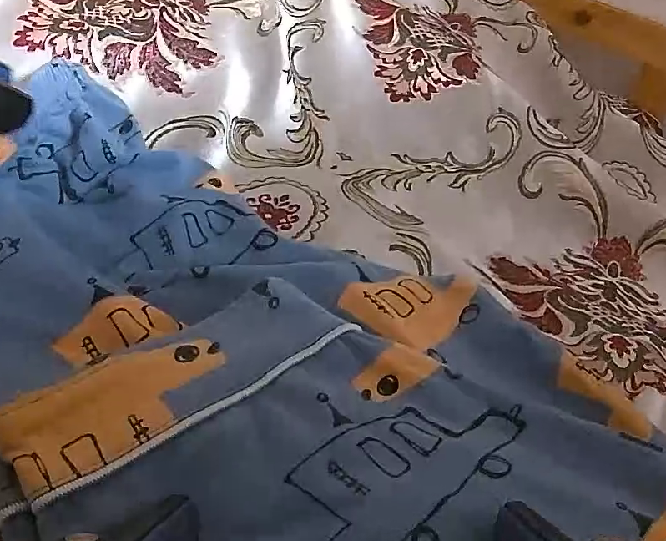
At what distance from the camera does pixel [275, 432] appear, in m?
about 0.164 m
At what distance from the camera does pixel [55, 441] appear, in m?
about 0.140 m
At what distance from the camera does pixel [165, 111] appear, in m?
about 0.363 m
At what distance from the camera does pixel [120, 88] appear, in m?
about 0.353 m
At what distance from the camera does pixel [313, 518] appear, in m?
about 0.143 m
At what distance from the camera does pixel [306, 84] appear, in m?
about 0.460 m
